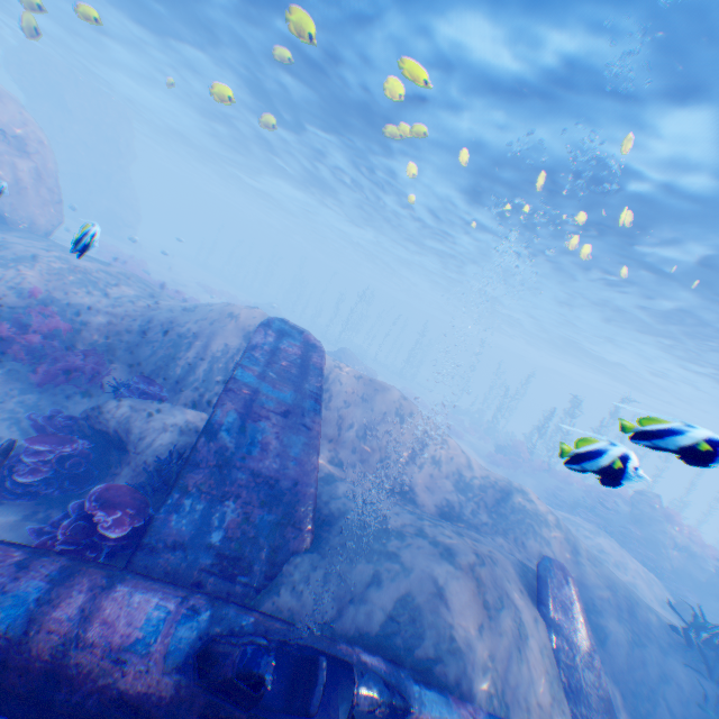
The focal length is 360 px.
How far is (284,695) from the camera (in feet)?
14.5

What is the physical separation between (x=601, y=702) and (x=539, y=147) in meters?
14.4

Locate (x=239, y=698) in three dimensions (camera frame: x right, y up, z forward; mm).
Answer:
(-1264, -3579, 3799)

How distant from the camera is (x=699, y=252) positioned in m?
13.3

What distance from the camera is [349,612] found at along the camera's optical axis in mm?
5461

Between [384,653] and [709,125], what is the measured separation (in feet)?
42.8

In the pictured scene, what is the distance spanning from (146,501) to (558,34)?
1296 centimetres

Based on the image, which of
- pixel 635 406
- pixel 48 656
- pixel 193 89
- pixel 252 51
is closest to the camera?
pixel 48 656

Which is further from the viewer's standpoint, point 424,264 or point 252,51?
point 424,264

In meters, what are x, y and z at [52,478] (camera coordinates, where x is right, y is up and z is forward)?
(-5.61, -2.16, 6.57)

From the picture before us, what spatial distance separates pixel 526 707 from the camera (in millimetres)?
4949

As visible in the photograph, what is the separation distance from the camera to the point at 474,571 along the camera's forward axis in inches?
235

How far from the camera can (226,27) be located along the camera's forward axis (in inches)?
577

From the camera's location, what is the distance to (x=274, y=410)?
7.55 metres

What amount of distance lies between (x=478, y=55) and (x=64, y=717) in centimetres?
1489

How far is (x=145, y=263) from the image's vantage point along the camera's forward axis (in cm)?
2808

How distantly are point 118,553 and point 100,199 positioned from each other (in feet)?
141

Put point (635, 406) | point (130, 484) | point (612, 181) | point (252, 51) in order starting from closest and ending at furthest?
1. point (130, 484)
2. point (612, 181)
3. point (252, 51)
4. point (635, 406)

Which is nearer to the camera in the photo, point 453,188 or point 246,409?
point 246,409

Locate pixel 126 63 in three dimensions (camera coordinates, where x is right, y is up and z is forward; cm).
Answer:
(-1609, 2043, 2481)

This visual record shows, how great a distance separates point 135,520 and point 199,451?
4.46 ft

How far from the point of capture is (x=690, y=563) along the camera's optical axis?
16.7 meters

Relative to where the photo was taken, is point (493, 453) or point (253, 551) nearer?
point (253, 551)
